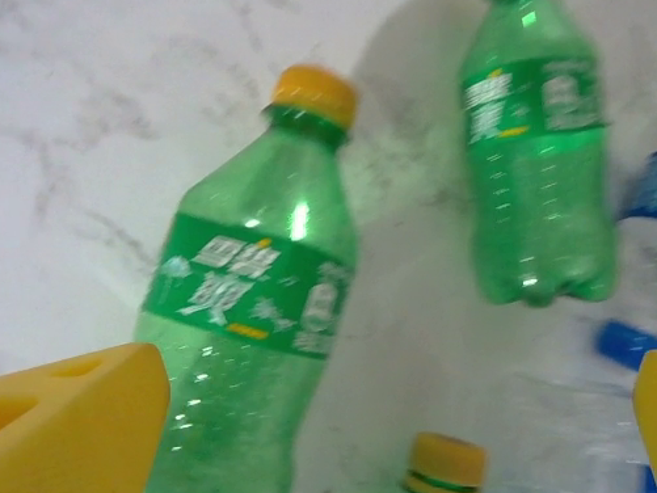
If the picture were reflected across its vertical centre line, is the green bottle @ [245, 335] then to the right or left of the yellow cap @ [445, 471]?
right
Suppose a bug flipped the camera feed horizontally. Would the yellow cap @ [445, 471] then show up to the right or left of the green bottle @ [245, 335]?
left
